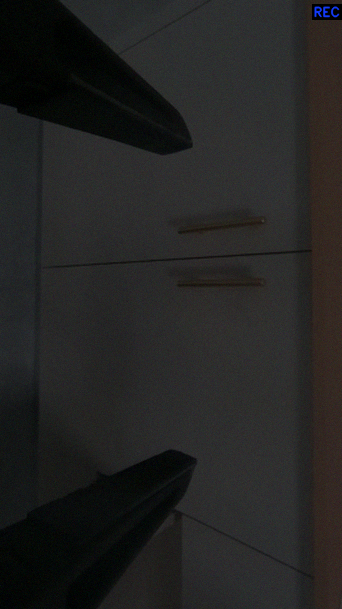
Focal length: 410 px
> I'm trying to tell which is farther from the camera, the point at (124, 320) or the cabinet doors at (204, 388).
point at (124, 320)
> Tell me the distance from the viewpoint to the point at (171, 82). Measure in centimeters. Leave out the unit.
66.6
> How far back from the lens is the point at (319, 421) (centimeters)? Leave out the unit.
50.9
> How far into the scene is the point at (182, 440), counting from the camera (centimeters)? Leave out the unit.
68.4
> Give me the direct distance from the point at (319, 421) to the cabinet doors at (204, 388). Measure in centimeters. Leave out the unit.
19.1
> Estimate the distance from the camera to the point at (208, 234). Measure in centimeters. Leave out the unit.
63.0
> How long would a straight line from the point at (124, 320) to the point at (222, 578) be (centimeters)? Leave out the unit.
44.1
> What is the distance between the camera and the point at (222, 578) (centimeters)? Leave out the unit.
63.8
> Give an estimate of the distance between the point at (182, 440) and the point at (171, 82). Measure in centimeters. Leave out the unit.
60.3
